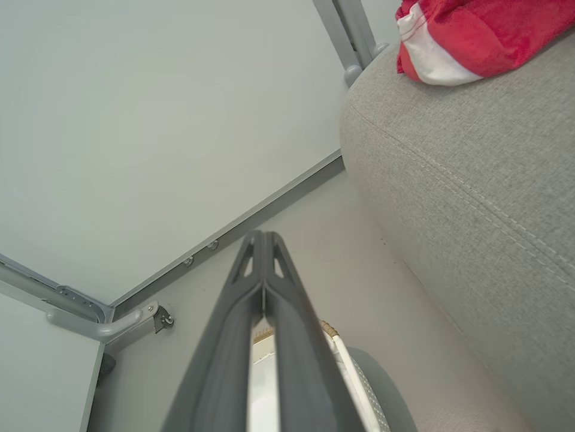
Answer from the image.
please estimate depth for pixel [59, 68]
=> About 0.530 m
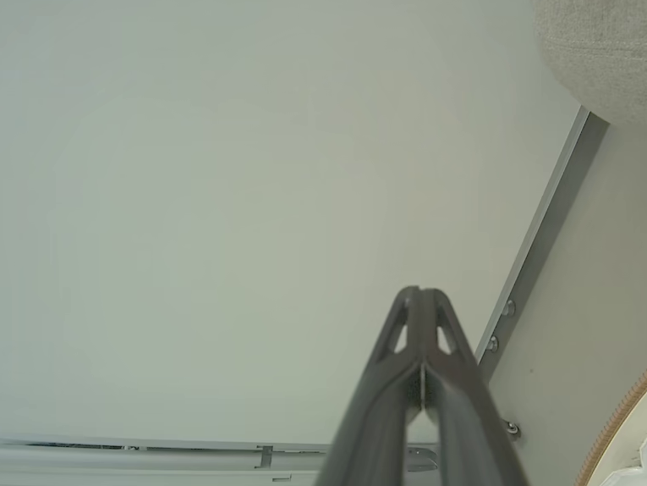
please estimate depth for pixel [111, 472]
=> About 0.846 m
